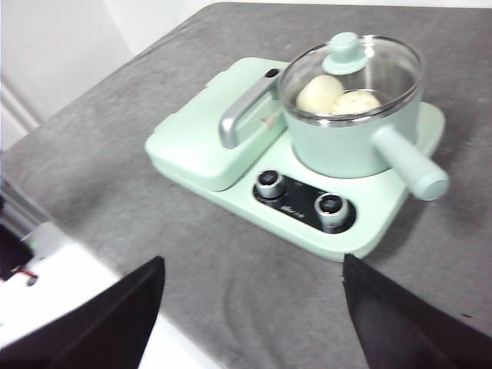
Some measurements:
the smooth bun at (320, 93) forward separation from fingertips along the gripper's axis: 331 mm
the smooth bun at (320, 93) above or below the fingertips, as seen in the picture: above
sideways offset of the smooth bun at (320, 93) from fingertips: right 83 mm
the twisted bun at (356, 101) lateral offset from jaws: right 119 mm
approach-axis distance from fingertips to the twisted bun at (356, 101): 300 mm
